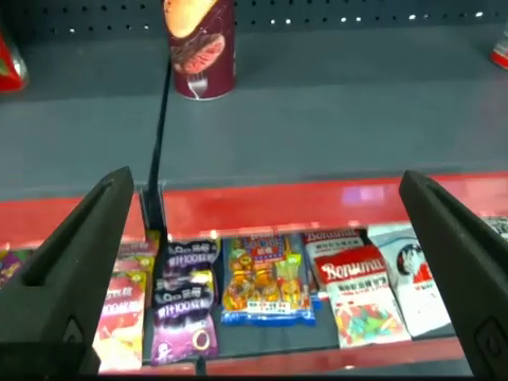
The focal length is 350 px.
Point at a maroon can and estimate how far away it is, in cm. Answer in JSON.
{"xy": [203, 47], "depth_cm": 31.9}
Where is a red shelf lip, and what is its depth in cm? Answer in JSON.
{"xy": [328, 201], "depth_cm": 27.7}
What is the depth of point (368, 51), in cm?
43.4
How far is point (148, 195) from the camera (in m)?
0.274
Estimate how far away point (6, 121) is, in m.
0.336
